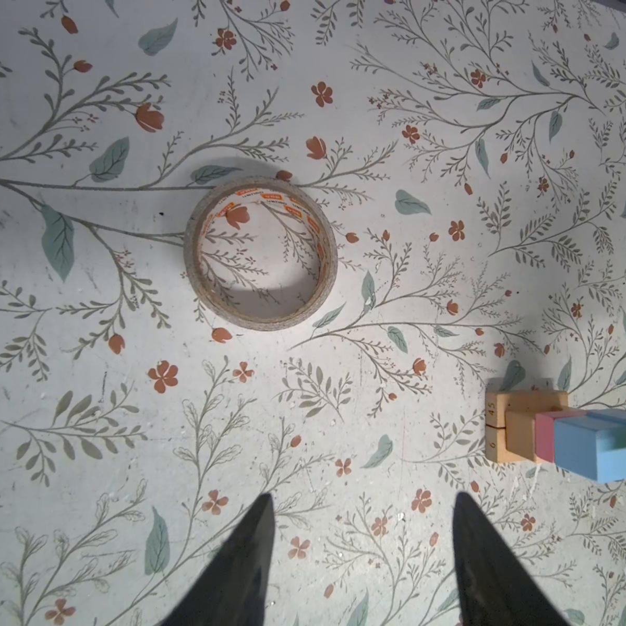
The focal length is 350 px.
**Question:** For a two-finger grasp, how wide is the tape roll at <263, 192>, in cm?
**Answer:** 9.0 cm

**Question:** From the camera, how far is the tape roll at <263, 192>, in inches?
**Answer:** The tape roll at <263, 192> sits about 8.8 in away.

